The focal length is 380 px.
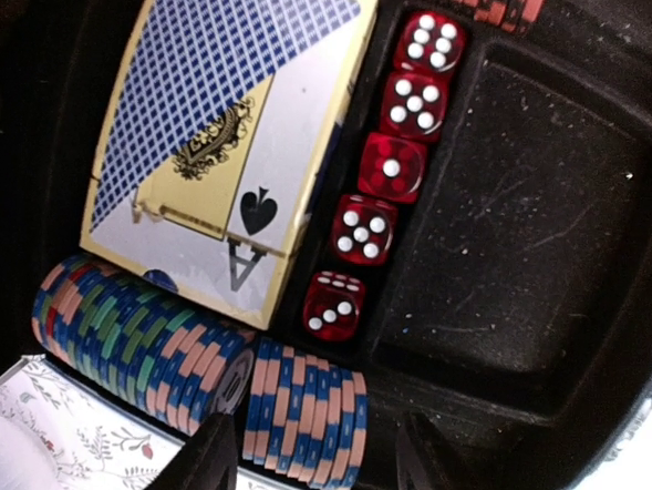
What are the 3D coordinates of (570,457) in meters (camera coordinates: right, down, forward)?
(0.078, 0.068, 0.090)

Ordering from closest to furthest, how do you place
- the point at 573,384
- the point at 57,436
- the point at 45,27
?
the point at 45,27 → the point at 573,384 → the point at 57,436

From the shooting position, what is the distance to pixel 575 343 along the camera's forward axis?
0.349 ft

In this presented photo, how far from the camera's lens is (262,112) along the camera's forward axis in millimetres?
86

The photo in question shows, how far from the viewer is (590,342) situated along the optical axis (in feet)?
0.326

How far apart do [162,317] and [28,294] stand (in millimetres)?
56

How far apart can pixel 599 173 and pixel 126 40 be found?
147 mm

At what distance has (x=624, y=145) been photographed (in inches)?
3.60

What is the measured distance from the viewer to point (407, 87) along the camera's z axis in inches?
3.36

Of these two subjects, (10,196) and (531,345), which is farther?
(531,345)

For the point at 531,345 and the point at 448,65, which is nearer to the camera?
the point at 448,65

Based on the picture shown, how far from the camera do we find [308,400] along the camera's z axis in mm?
93

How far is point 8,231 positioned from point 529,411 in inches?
7.09

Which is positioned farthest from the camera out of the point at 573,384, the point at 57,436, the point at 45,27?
the point at 57,436

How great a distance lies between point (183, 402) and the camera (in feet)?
0.303

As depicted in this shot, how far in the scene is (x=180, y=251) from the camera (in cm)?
9.5

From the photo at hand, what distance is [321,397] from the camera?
9.4cm

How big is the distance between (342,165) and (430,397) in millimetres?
82

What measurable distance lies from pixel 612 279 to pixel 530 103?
62mm

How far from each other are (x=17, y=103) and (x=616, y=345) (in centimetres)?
19.5

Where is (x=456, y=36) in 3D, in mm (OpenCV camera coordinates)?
(33, -52, 81)

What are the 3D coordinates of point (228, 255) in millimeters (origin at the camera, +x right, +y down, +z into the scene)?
(-25, 3, 93)
